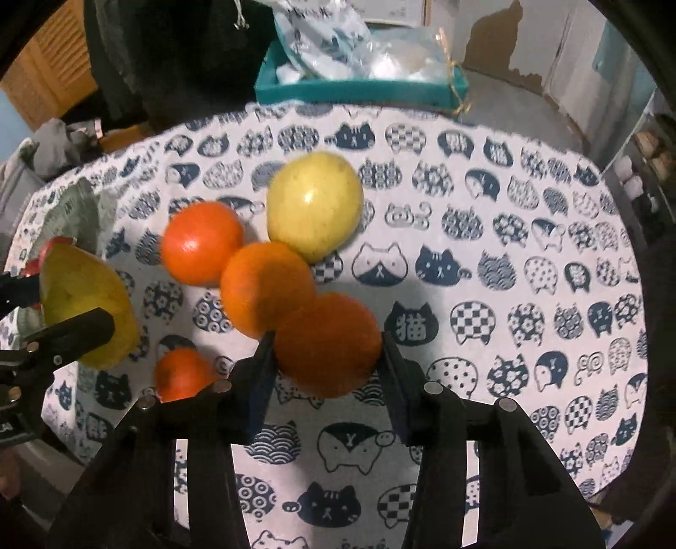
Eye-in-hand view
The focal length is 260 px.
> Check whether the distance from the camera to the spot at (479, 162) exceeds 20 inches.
no
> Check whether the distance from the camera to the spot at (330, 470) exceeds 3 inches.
yes
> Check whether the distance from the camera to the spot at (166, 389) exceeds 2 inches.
yes
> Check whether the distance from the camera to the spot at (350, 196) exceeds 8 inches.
no
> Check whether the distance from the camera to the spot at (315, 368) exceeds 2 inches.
yes
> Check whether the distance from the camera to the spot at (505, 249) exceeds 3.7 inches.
yes
